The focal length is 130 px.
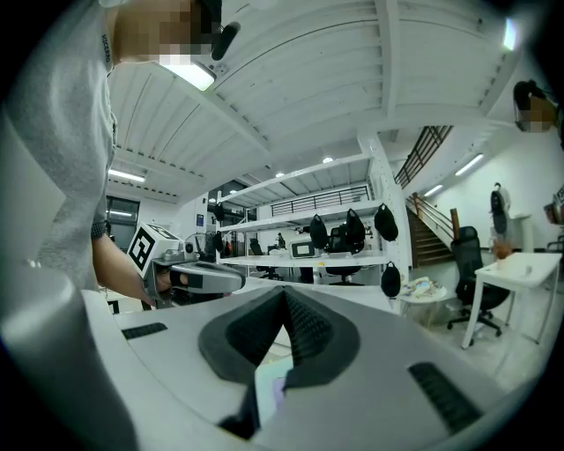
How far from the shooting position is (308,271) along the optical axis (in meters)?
2.663

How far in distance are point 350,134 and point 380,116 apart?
50.9cm

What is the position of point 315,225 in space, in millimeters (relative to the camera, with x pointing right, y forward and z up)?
(253, 1011, -20)

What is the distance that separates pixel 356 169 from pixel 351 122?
945 mm

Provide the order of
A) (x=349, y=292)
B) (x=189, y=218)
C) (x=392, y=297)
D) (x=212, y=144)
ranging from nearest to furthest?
1. (x=392, y=297)
2. (x=349, y=292)
3. (x=212, y=144)
4. (x=189, y=218)

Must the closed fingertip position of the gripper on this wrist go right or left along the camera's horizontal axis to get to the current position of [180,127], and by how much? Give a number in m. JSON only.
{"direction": "left", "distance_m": 1.442}

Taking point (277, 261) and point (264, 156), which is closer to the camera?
point (277, 261)

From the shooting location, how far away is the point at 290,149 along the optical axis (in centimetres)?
193.9

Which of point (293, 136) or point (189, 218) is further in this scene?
point (189, 218)

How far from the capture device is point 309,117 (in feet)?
5.180

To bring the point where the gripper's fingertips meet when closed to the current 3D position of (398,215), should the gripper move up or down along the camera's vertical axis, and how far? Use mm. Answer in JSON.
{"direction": "up", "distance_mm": 126}

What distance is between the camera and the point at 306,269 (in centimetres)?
265.7

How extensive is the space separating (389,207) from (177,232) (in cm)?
501.5

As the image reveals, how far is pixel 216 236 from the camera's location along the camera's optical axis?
1610 millimetres

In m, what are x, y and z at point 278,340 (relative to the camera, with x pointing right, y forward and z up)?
(-0.055, 1.143, -1.260)

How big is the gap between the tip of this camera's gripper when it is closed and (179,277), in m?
0.137

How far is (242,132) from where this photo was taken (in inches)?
62.34

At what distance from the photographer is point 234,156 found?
2.249 meters

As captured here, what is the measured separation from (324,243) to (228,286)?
969mm

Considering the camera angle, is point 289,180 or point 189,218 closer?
point 289,180

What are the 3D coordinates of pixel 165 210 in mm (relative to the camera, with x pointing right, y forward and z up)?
(-3662, 3328, 357)

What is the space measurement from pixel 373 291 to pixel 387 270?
0.601 meters

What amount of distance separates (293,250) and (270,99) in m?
1.825

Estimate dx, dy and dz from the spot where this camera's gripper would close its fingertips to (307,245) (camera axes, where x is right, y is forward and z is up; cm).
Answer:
(25.3, 119.1, -17.4)

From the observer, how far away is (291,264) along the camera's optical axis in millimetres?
1162

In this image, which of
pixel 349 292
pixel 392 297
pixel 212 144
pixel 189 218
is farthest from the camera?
pixel 189 218

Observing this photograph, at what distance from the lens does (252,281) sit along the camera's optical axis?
1848mm
